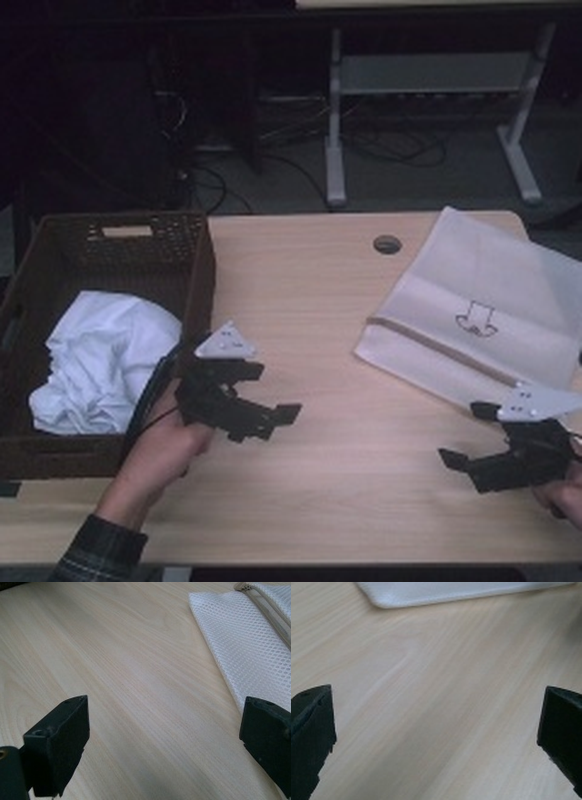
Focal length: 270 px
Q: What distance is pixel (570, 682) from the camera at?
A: 27.0 cm
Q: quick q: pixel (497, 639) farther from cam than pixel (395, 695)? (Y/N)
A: Y
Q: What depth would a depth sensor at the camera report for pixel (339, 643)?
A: 23.0 cm
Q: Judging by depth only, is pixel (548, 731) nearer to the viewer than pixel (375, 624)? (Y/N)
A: Y
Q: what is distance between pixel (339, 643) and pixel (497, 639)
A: 15.2 cm
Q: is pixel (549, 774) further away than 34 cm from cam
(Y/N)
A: N
